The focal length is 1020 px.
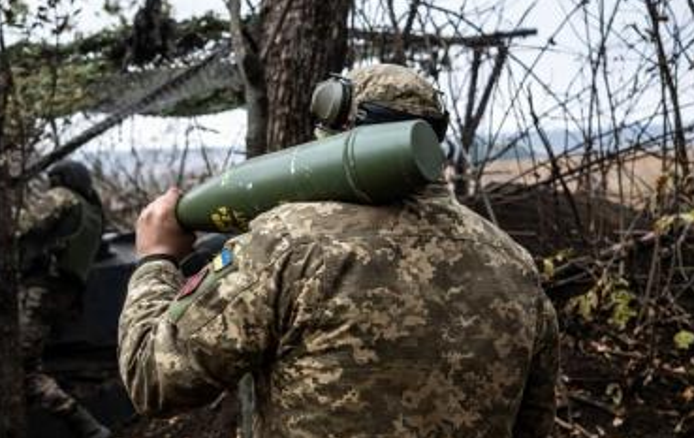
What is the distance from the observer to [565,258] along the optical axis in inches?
223

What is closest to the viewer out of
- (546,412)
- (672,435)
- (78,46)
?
(546,412)

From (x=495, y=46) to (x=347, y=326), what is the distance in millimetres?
4038

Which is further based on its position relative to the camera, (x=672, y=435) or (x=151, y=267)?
(x=672, y=435)

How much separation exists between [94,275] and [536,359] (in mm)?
6385

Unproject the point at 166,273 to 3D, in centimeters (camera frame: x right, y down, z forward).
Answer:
(-44, 13, 247)

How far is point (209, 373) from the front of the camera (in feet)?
7.05

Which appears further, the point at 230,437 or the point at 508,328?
the point at 230,437

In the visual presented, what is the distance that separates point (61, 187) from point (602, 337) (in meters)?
4.80

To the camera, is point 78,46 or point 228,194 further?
point 78,46

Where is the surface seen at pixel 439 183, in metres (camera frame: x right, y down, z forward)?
(0.20, -0.08, 2.23)

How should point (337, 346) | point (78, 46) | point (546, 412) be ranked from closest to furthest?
point (337, 346) → point (546, 412) → point (78, 46)

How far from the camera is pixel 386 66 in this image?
7.73ft

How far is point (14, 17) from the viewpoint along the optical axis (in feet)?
22.8

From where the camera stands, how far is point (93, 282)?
27.1 ft

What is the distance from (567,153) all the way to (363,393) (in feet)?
12.8

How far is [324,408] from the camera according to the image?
213 cm

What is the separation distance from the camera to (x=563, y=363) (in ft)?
16.9

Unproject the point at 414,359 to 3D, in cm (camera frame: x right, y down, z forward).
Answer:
(14, 30, 213)

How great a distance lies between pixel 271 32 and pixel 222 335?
239 cm

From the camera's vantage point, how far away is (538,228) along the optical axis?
20.1ft

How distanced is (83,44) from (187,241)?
8147 mm

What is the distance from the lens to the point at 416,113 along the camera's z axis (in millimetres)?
2275
